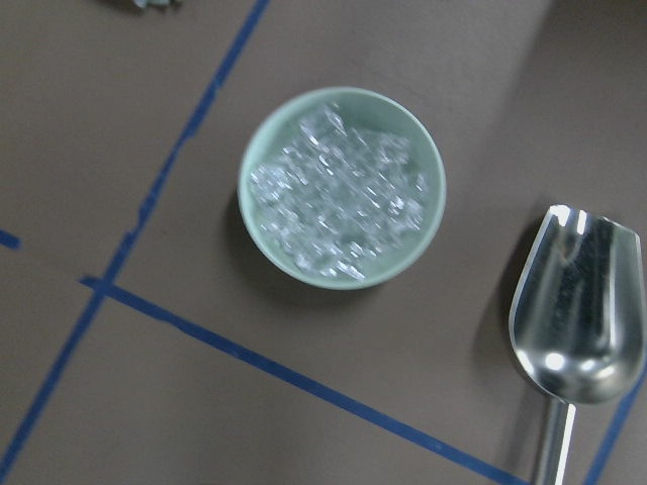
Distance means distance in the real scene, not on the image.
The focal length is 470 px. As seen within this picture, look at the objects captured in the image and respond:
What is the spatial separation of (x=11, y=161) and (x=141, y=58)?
0.127 metres

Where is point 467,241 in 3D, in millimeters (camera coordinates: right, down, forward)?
(112, 1, 367)

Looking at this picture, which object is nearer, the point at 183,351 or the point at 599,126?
the point at 183,351

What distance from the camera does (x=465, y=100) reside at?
375 mm

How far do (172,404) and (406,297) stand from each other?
195mm

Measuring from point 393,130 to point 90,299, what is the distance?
258 millimetres

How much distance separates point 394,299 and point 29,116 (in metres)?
0.317

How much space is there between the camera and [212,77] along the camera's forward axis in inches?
14.52

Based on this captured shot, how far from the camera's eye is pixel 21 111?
362 millimetres

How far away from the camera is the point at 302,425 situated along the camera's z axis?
1.157 feet

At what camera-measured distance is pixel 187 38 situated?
1.215ft

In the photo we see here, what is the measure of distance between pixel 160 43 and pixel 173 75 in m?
0.028

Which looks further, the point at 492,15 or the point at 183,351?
the point at 492,15

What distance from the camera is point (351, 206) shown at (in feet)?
1.105

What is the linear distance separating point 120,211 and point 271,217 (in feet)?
0.403

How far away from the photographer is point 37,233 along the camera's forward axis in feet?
1.167

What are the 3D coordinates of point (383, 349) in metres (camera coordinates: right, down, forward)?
(0.045, 0.083, 0.359)

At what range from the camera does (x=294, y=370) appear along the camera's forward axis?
0.356m

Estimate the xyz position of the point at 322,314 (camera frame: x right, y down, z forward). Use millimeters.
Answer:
(-1, 57, 359)

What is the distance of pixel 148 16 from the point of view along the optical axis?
370 millimetres
